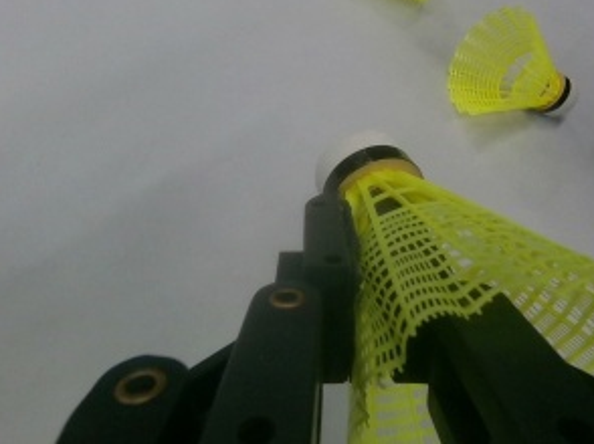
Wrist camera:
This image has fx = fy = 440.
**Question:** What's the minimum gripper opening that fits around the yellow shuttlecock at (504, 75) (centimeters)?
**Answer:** Around 5.7 cm

